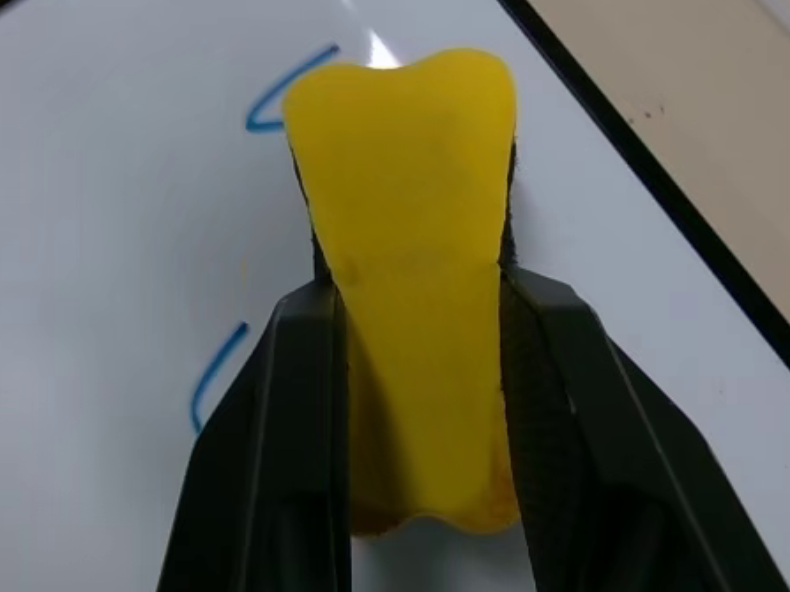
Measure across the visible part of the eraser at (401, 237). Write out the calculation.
True size ≈ 6.4 cm
Edge pixels: (398, 65), (406, 519)
Apparent size = √((406 − 398)² + (519 − 65)²) = 454 px
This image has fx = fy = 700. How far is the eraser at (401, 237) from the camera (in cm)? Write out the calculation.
Distance from the camera = focal length × true size / apparent size = 700 × 6.4 / 454 = 9.9 cm
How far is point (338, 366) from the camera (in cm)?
7.7
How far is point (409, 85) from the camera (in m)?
0.104
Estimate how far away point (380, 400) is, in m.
0.093
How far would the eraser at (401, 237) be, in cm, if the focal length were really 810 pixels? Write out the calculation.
Distance from the camera = focal length × true size / apparent size = 810 × 6.4 / 454 = 11.4 cm
